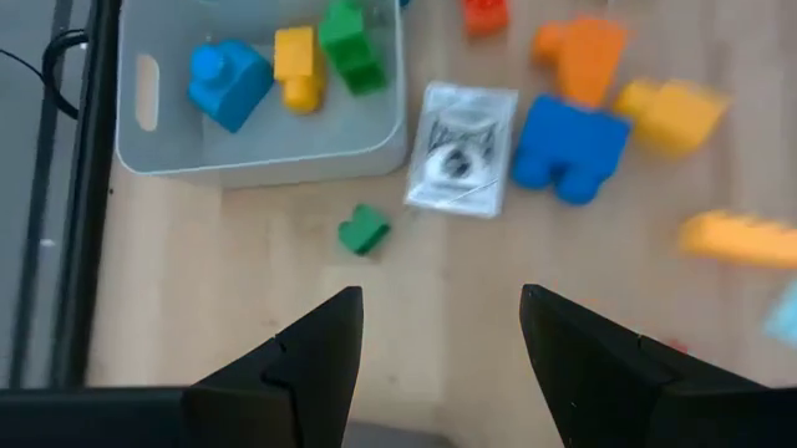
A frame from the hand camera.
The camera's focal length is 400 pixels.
(1) Describe the move, relative to the hand, that would put the fingertips at the white packet at pixel (x=460, y=151).
Solution: 31 mm to the right, 9 mm up, 193 mm forward.
